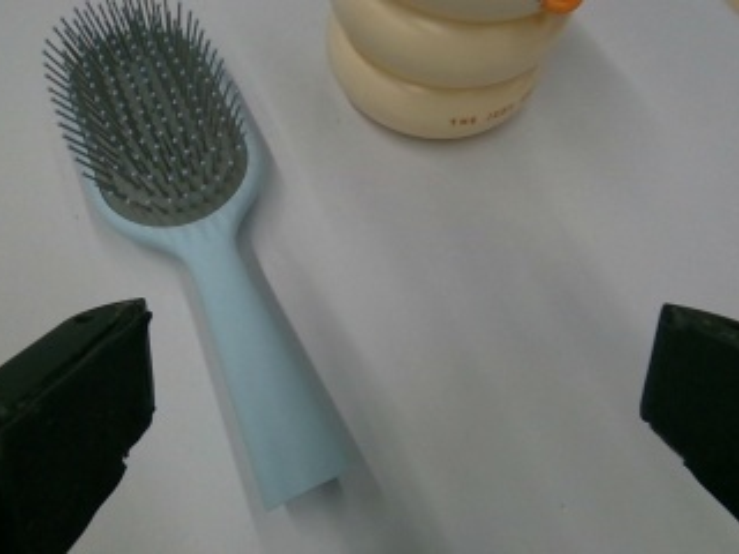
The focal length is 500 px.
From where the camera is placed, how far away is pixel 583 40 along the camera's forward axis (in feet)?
0.904

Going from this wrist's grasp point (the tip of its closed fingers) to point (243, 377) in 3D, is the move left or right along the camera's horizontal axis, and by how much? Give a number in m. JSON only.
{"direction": "left", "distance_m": 0.047}

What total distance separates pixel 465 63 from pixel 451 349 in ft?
0.367

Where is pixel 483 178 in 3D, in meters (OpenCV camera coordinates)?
(0.053, -0.046, 0.236)

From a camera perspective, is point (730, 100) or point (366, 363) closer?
point (366, 363)

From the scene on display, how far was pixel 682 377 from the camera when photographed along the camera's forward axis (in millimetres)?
82

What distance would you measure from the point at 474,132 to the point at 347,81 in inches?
2.46

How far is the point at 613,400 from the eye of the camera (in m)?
0.200

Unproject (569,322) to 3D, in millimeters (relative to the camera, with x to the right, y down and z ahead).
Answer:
(82, 19, 211)

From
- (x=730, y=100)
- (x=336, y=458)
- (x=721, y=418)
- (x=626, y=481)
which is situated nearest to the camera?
(x=721, y=418)

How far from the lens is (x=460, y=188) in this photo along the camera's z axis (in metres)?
0.233

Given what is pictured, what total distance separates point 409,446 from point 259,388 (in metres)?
0.061

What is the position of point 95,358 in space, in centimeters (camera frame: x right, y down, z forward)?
(-3.9, 1.2, 6.9)

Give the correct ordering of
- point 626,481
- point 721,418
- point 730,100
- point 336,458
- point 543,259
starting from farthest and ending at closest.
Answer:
point 730,100 > point 543,259 > point 626,481 > point 336,458 > point 721,418

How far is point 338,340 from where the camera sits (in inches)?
7.88

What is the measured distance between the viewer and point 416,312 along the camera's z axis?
0.680 ft

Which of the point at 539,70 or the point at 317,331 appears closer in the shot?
the point at 317,331

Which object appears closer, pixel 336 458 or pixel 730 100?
pixel 336 458

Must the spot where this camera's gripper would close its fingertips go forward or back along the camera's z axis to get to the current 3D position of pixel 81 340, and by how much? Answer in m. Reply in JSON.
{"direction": "back", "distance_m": 0.042}

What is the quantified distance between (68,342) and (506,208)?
0.196 m

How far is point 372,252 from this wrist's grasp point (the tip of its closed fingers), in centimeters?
10.5

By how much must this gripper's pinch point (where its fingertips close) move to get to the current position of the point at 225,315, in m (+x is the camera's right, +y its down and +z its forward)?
(-0.057, 0.008, 0.070)

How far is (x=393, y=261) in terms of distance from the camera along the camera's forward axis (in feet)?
0.706

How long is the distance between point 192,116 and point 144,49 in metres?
0.041

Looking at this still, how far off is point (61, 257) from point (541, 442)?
20.7cm

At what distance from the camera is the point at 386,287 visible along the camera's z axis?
8.28 inches

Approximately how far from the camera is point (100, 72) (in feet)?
0.668
